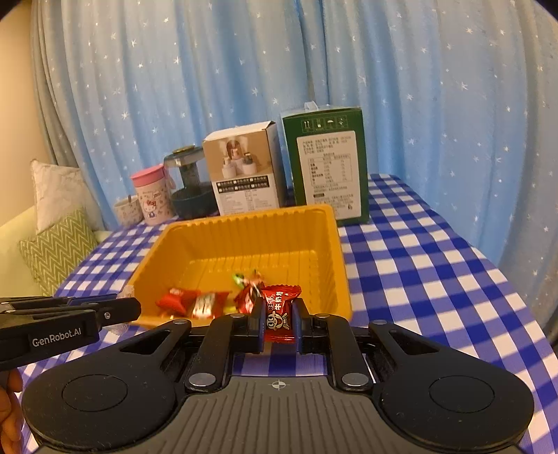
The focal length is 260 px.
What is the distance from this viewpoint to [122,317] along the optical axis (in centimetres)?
14.6

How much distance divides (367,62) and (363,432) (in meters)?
0.70

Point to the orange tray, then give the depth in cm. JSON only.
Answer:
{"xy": [250, 238], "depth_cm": 40.2}

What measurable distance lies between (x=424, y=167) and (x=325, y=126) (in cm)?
45.2

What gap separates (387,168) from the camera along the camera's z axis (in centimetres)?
68.9

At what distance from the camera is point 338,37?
511 millimetres

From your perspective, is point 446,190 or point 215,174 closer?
point 215,174

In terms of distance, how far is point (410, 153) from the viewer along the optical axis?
64.3 centimetres

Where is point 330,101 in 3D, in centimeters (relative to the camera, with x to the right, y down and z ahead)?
(14.5, -38.7, 63.6)

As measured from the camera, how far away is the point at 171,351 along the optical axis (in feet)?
0.23

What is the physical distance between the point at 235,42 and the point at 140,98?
16.51 inches

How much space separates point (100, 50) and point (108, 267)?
0.95m

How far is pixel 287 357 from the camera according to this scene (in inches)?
10.09

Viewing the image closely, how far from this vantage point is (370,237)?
410 millimetres

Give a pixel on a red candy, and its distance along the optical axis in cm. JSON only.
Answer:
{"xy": [279, 312], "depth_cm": 13.2}

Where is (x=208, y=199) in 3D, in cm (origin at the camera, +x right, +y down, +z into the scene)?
(-16.1, -9.7, 58.5)

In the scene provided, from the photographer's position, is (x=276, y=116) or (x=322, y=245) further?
(x=276, y=116)

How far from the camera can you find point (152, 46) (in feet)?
2.09

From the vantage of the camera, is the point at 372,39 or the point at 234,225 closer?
the point at 234,225
